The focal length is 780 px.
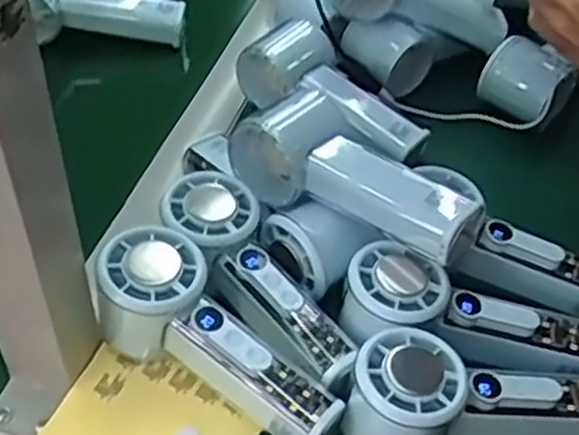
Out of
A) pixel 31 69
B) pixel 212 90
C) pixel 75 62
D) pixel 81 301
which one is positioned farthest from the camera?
pixel 75 62

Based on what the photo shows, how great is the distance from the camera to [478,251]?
0.483 meters

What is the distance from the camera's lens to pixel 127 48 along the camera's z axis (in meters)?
0.677

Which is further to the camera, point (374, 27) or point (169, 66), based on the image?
point (169, 66)

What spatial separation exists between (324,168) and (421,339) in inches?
4.57

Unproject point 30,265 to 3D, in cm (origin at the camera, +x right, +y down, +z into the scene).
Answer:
(-12.0, 2.2, 36.3)

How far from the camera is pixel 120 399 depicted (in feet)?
1.404

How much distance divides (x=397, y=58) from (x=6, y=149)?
1.219 ft

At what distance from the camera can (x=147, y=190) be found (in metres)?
0.607

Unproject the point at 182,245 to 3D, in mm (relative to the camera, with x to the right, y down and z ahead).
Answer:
(-59, 16, 432)

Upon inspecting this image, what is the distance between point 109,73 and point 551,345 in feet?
1.472

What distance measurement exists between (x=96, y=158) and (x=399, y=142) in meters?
0.320

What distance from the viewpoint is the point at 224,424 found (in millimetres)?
418

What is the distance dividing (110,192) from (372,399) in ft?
1.532

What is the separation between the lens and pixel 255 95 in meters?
0.610

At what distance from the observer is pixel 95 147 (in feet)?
2.445

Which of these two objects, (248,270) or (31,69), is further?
(248,270)

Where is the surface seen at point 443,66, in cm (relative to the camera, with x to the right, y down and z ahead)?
(12.7, -12.4, 65.0)

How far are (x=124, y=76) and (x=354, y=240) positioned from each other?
0.328 metres

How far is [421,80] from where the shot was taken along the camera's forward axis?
0.638m

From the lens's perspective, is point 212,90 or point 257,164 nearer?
point 257,164

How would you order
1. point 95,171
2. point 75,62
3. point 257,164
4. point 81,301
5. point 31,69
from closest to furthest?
point 31,69 < point 81,301 < point 257,164 < point 75,62 < point 95,171

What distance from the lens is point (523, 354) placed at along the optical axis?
0.437 m
